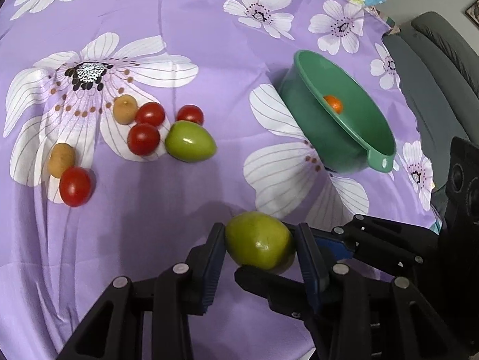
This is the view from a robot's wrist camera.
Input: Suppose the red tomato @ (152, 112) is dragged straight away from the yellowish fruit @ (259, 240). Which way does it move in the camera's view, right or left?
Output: left
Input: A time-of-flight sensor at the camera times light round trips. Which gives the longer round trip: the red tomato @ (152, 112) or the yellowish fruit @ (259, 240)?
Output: the red tomato
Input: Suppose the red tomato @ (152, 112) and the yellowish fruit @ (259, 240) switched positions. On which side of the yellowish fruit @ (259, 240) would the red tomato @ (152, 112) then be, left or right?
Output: right
